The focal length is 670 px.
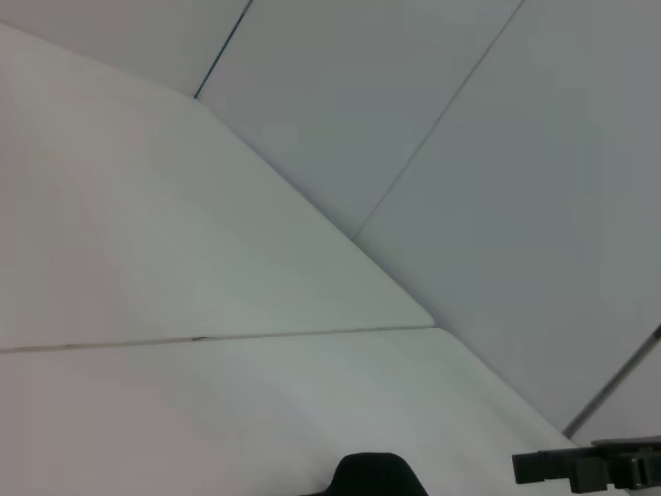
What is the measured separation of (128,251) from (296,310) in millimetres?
173

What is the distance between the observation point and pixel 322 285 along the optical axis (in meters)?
0.745

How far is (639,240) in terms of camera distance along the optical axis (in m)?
0.783

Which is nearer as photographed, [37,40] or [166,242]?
[166,242]

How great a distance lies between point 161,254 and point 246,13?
2.086 feet

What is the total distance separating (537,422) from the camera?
79.0 cm

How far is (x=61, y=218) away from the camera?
52.5 cm

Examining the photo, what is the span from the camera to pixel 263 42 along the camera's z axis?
3.511 ft

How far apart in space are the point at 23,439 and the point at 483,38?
752 mm

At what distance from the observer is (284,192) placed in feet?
3.165

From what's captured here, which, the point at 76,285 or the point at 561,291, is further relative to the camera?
the point at 561,291

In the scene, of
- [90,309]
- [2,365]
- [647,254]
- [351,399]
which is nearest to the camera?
[2,365]

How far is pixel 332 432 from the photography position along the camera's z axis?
0.500 metres

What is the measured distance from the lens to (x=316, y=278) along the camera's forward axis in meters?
0.753

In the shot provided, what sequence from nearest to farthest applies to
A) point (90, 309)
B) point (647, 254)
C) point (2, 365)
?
point (2, 365), point (90, 309), point (647, 254)

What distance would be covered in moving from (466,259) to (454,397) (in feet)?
0.770

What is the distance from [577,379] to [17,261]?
635 mm

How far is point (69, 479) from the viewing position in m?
0.322

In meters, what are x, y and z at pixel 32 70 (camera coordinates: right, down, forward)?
(-0.337, -0.201, 0.772)

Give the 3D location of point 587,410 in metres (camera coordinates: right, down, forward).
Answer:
(0.302, 0.192, 0.805)

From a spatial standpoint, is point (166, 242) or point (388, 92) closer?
point (166, 242)

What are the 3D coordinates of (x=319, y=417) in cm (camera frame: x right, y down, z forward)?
(-0.8, 12.7, 50.6)

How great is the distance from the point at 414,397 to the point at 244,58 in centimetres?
66.5
